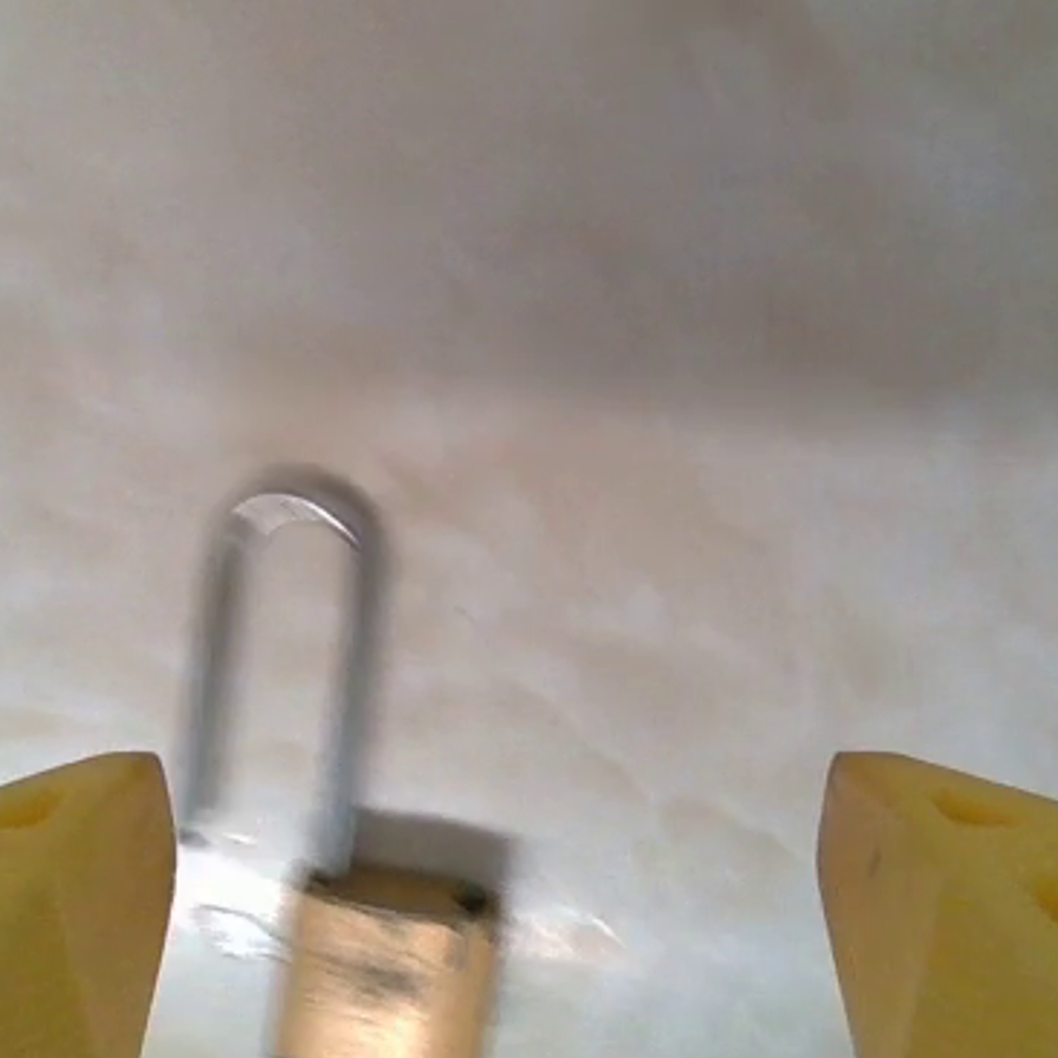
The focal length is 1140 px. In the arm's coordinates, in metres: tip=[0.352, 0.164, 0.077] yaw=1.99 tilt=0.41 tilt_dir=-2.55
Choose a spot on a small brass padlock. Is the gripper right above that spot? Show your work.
Small brass padlock: at (394, 949)
Spot straight below the gripper: (527, 608)
Gap right in the image: about -0.018 m
Gap up in the image: about -0.046 m
Image right, in the arm's axes = (cos(yaw), sin(yaw)) = (cos(1.99), sin(1.99)) = (-0.407, 0.913)
Image up, in the arm's axes = (-sin(yaw), cos(yaw)) = (-0.913, -0.407)
Move = gap right * image right + gap up * image up = -0.018 * (-0.407, 0.913) + (-0.046) * (-0.913, -0.407) = (0.049, 0.002) m
New position = tip + move = (0.352, 0.164) + (0.049, 0.002) = (0.401, 0.166) m
Distance to move = sqrt(0.049^2 + 0.002^2) = 0.049 m
Lined up (within 0.02 m)? 0.049 >= 0.02, so no
